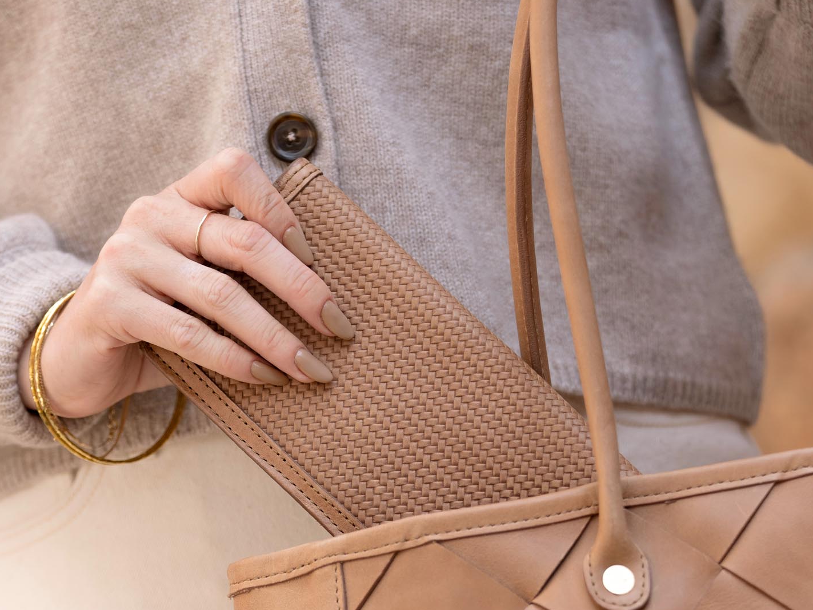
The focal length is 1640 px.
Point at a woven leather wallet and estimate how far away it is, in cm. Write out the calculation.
Position in the image: (391, 390)
Edge pixels: (237, 275), (560, 489)
Size in pixels = √((560 − 237)² + (489 − 275)²) = 387 px
Actual size ≈ 16.2 cm
Distance from the camera = focal length × actual size ÷ size in pixels = 1640 × 16.2 ÷ 387 = 68.7 cm
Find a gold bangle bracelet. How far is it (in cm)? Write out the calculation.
Position in the image: (59, 425)
Edge pixels: (32, 337), (142, 459)
Size in pixels = √((142 − 32)² + (459 − 337)²) = 164 px
Actual size ≈ 7.6 cm
Distance from the camera = focal length × actual size ÷ size in pixels = 1640 × 7.6 ÷ 164 = 76.0 cm
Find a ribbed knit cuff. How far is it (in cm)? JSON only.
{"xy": [1, 345], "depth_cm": 74.9}
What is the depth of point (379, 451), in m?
0.681
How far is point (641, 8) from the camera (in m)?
0.872
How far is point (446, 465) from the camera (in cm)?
67.9
